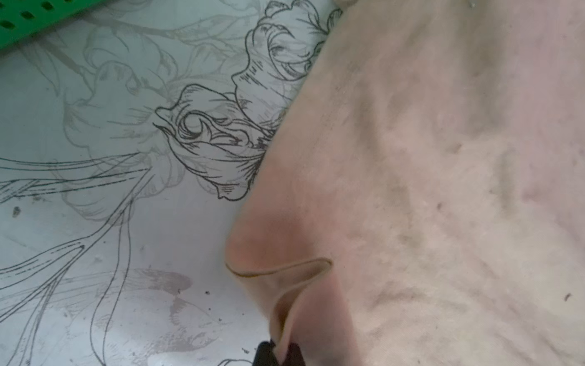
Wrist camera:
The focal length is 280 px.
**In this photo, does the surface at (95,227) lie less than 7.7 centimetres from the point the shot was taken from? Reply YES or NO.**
NO

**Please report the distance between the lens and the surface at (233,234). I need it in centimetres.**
About 12.6 centimetres

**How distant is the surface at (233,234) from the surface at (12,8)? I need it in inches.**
About 4.3 inches

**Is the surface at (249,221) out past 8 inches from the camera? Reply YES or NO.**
NO

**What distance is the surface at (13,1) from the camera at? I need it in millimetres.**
About 93 millimetres

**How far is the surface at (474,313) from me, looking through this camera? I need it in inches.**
About 5.8 inches

